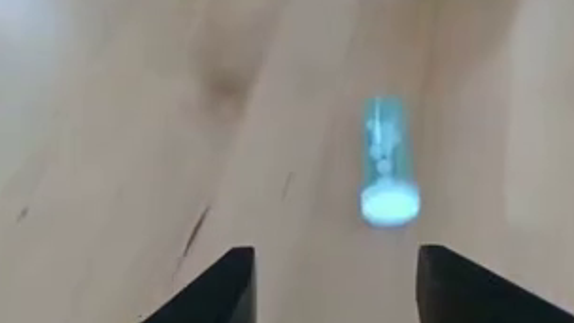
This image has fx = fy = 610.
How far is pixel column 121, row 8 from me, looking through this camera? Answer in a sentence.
The camera is 38.4 cm from pixel column 121, row 8.
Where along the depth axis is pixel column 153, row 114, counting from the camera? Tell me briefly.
33.5 cm from the camera.
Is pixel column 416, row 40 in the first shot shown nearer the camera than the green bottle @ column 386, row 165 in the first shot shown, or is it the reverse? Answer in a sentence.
The green bottle @ column 386, row 165 in the first shot shown is in front.
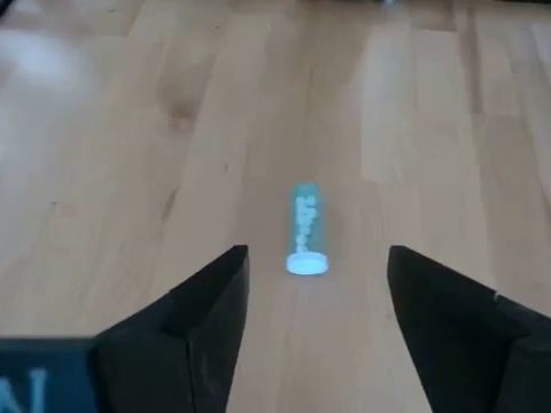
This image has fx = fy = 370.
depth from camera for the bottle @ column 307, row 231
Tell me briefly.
Looks like 24.9 cm.
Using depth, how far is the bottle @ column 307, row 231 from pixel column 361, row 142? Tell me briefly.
Straight line: 10.2 cm.
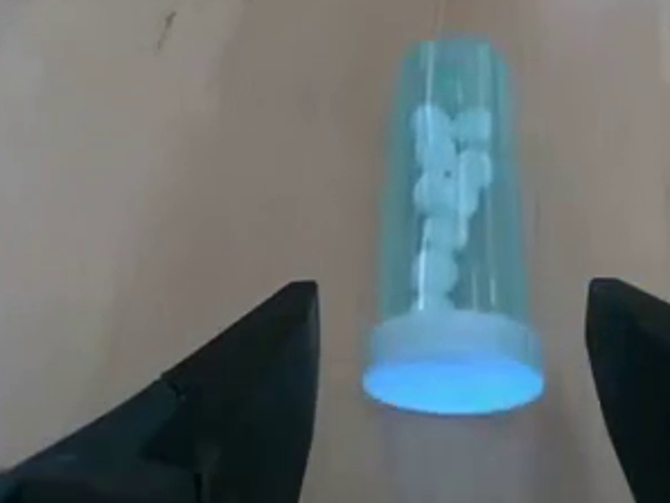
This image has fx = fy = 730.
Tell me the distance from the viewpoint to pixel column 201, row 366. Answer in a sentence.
Its depth is about 7.7 cm.
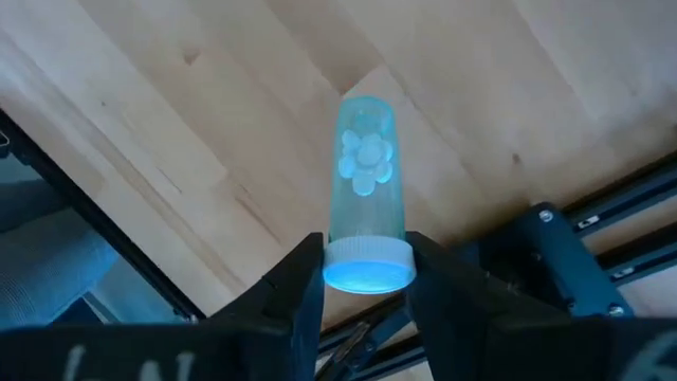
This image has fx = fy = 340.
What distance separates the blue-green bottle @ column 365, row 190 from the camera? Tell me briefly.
9.9 cm or so.
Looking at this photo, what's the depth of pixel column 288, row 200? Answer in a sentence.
I'd estimate 34.4 cm.
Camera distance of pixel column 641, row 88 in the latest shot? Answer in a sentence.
It's 23.0 cm away.
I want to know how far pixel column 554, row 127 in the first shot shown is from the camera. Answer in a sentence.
It's 32.1 cm away.
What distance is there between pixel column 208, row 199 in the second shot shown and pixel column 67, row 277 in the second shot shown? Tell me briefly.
approx 11.0 cm
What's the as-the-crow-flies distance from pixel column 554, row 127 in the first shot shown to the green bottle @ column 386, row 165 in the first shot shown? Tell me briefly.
Around 9.9 cm, point to point.
